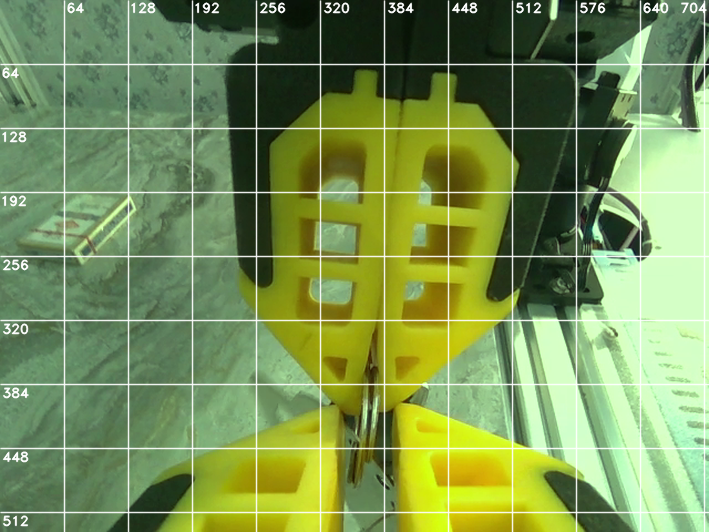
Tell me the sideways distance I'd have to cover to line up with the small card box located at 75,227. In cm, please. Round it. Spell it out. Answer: Left: twenty-six centimetres
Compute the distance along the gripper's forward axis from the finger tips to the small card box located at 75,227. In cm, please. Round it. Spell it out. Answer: Thirty centimetres
